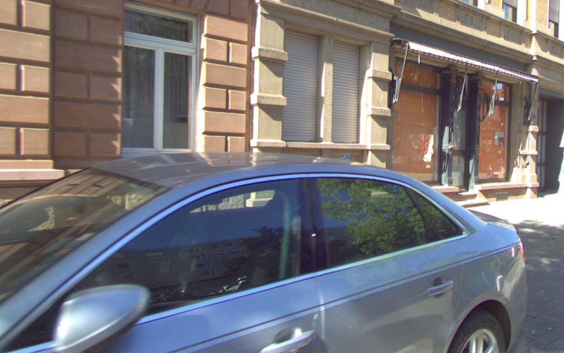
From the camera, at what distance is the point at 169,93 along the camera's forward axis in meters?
7.86

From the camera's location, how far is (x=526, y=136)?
1394cm

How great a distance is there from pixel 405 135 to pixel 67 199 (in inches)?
391

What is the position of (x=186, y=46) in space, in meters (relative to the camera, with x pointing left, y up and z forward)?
(1.53, 2.03, 7.40)

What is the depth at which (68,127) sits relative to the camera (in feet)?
20.8

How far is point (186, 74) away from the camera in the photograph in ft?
26.7

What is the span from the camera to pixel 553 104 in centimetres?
1579

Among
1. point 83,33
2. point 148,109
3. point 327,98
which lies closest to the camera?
point 83,33

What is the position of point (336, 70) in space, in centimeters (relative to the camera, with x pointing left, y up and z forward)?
(-113, 211, 922)

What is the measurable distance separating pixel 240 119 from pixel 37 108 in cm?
297

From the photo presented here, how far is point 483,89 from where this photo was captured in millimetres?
12819

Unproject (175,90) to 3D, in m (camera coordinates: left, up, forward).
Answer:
(1.82, 1.43, 7.95)

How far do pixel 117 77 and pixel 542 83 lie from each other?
13.2 m

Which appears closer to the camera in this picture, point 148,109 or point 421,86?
point 148,109

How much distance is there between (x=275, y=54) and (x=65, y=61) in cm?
325

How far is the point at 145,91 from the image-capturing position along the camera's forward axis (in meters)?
7.65

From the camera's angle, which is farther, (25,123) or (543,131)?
(543,131)

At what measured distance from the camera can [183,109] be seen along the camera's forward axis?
26.4ft

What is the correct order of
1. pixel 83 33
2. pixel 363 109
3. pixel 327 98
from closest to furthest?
pixel 83 33 < pixel 327 98 < pixel 363 109

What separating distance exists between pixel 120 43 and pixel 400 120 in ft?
22.2

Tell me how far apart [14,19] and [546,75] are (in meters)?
14.2

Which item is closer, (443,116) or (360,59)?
(360,59)

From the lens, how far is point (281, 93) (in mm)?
8086
